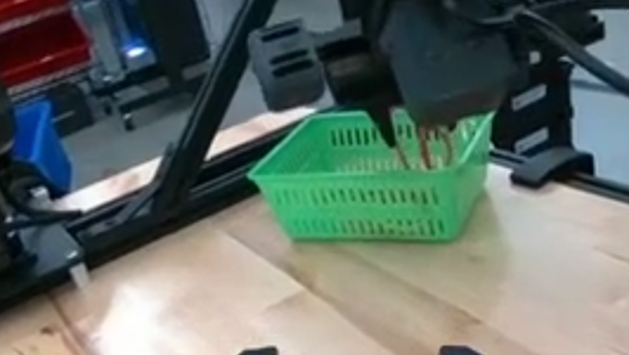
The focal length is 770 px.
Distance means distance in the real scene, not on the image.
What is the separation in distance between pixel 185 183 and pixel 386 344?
0.844ft

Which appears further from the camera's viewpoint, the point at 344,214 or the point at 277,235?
the point at 277,235

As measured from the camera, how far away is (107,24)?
3.645 m

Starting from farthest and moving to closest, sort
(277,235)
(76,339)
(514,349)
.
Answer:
(277,235), (76,339), (514,349)

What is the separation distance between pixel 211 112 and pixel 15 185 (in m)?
0.216

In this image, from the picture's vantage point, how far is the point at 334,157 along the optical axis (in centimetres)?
61.6

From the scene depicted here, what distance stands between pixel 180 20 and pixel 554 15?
3.374 metres

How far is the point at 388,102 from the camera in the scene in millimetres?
446

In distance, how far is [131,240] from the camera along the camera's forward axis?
1.960 ft

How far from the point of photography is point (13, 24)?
11.232ft

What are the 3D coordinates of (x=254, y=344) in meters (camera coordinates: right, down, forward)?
(-0.036, 0.098, 0.441)

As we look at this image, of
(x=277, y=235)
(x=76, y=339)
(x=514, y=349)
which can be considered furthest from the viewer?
(x=277, y=235)

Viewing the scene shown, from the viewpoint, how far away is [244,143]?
0.707m

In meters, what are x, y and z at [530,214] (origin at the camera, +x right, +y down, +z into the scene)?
(0.143, 0.025, 0.512)

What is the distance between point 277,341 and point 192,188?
21.3cm

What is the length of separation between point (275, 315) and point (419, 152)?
0.196 meters

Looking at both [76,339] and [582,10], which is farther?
[76,339]

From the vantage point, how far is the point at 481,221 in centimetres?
51.6

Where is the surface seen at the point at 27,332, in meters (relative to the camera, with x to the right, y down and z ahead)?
(-0.200, 0.107, 0.517)

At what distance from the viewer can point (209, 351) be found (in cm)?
44.7

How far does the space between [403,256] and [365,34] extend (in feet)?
0.505

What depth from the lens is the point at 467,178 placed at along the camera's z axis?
1.645 ft

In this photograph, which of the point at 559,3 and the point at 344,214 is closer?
the point at 559,3
